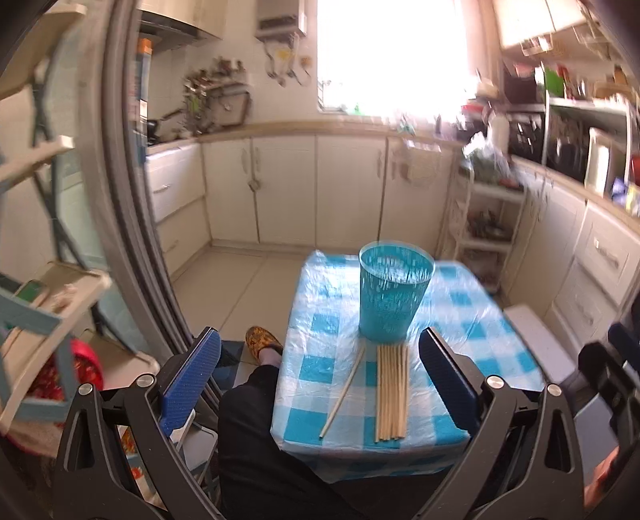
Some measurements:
What is the distance between the teal perforated bin at (x=394, y=297) and the surface at (x=183, y=187), measured point to point? No need to be exact. Tell me briefly. -> Roughly 128 centimetres.
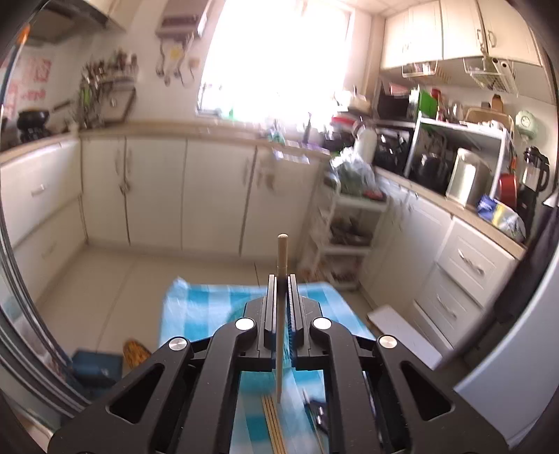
What is the distance between the surface at (x=347, y=276) and the shelf rack at (x=345, y=230), measured point to point? No need to be exact. Tell me briefly. -> Roughly 32 centimetres.
